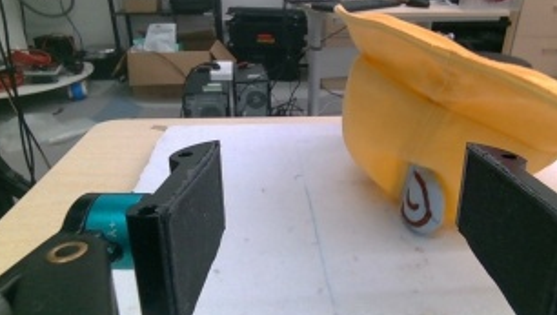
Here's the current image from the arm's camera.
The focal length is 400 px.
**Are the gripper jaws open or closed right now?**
The gripper jaws are open, with a wide gap between them.

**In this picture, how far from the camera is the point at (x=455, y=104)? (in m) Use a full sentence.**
Seen from the camera, the point at (x=455, y=104) lies at a depth of 0.20 meters.

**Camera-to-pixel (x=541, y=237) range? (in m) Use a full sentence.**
The range from the camera to pixel (x=541, y=237) is 0.07 meters.

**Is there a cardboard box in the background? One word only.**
Yes

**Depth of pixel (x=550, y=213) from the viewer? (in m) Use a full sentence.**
The depth at pixel (x=550, y=213) is 0.07 meters.

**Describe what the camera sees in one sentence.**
Two black gripper fingers are over a light wood table covered with a white sheet, with a yellow-orange pouch-like item and a small grey object with a dark red swirl on the right, and a cluttered workspace behind.

